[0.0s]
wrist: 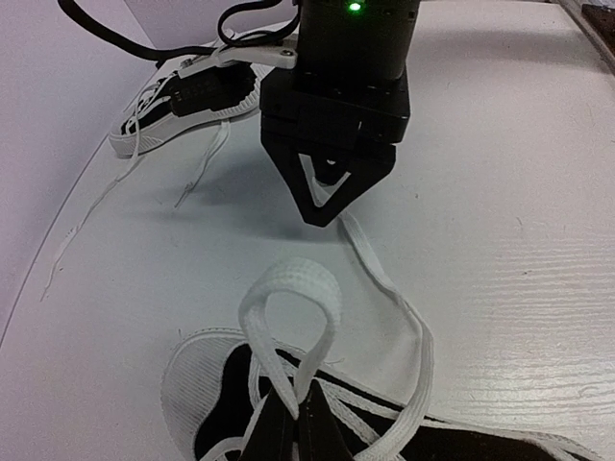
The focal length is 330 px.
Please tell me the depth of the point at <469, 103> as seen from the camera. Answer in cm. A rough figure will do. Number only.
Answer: 24
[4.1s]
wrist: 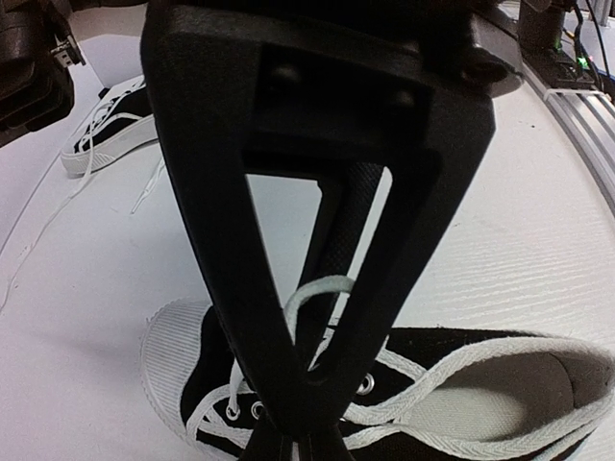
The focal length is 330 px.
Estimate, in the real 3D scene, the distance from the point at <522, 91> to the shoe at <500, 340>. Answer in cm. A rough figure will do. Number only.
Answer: 33
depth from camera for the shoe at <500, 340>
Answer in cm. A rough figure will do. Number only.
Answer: 10
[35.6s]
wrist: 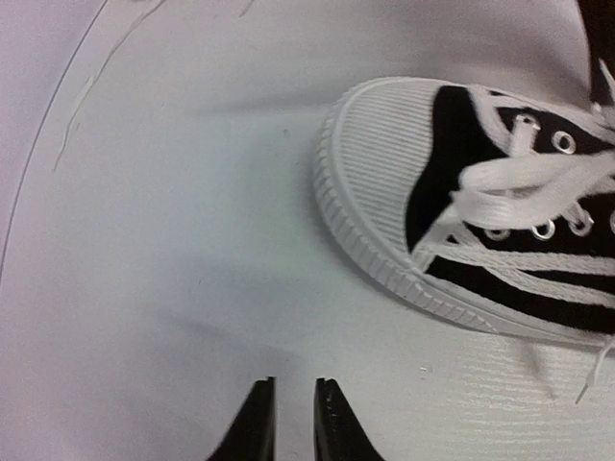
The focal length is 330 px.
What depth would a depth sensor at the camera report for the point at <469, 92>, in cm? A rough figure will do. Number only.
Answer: 11
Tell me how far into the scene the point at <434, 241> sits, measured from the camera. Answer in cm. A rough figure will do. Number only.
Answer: 10
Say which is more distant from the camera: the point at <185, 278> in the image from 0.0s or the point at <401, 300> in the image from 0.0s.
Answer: point at <185, 278> in the image from 0.0s
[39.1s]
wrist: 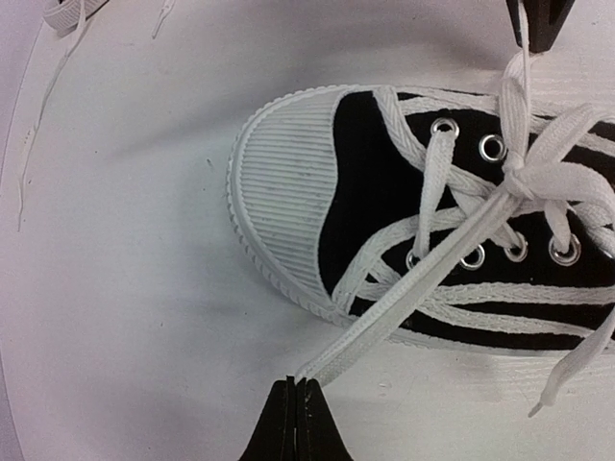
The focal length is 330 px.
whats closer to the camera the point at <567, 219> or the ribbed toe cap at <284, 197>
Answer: point at <567, 219>
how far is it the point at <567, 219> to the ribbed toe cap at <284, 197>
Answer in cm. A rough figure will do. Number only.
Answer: 9
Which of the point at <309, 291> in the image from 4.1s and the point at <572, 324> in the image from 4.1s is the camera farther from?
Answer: point at <572, 324> in the image from 4.1s
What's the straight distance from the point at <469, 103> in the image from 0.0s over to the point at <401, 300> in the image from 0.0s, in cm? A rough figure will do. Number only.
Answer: 18
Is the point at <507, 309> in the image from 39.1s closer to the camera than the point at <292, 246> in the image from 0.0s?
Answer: Yes
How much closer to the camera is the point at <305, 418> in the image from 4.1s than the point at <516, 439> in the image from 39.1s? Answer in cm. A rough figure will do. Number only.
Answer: 4
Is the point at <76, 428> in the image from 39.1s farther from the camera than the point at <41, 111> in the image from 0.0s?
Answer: No
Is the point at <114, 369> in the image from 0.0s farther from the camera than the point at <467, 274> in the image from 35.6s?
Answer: Yes
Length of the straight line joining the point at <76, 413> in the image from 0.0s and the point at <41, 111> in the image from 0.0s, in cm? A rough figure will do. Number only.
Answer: 45
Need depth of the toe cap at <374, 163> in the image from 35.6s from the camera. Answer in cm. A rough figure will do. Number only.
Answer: 12
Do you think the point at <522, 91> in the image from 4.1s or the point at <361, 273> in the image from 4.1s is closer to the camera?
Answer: point at <361, 273> in the image from 4.1s
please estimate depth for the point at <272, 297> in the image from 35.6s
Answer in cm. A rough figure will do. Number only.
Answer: 16
